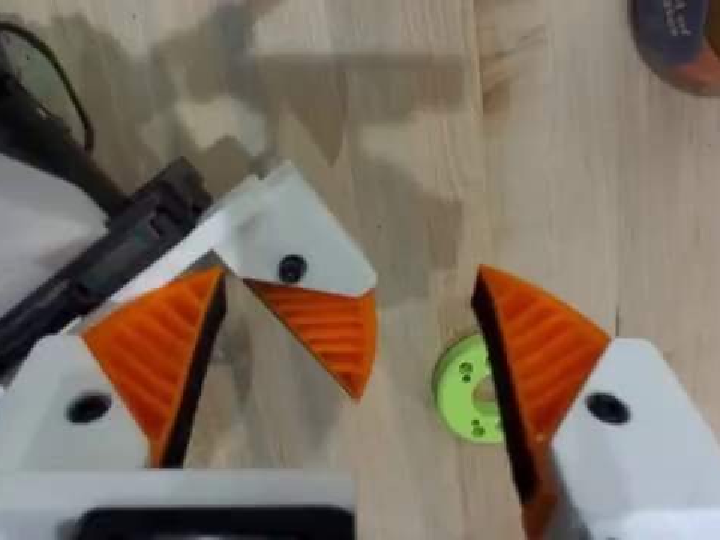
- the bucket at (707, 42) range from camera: 0.295m.
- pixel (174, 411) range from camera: 0.120m.
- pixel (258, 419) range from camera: 0.418m.
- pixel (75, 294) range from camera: 0.169m.
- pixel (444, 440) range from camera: 0.445m.
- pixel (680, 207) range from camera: 0.402m.
